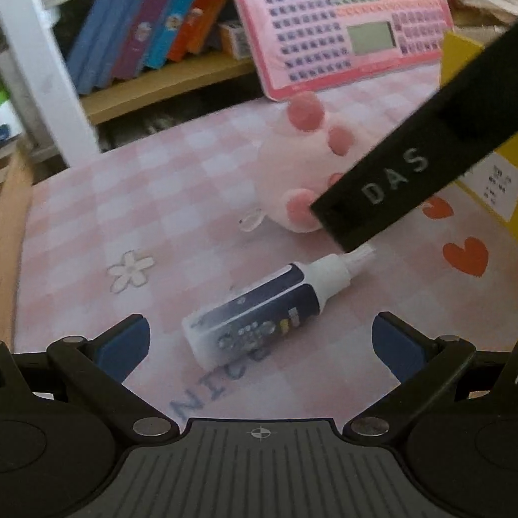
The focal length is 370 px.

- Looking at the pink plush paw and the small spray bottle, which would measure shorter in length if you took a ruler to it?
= pink plush paw
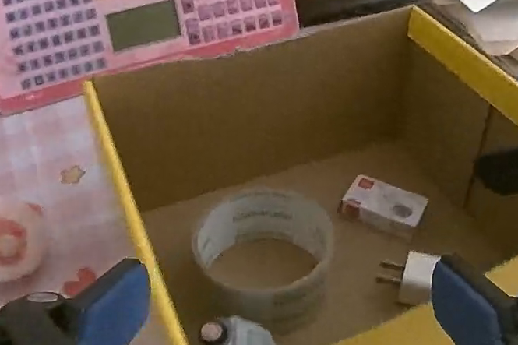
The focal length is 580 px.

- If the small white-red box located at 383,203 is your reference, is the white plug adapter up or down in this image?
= down
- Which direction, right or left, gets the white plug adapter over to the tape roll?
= left
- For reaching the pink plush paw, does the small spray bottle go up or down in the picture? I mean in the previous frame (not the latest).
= up
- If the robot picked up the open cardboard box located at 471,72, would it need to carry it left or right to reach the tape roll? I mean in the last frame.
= left
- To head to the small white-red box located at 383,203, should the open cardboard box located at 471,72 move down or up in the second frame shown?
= down
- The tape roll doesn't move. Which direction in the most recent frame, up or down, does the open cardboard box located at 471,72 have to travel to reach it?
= down
